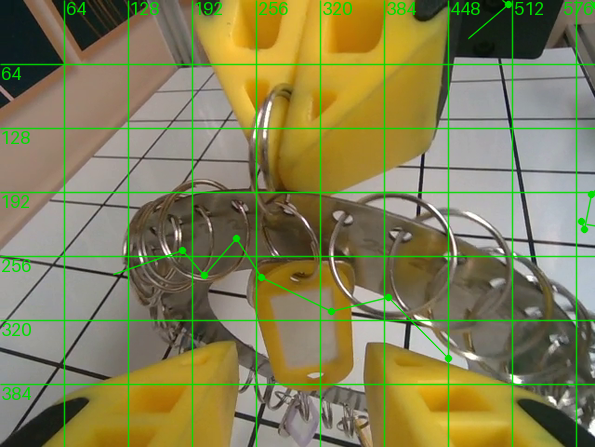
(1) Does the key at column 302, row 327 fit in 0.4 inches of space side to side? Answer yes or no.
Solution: No
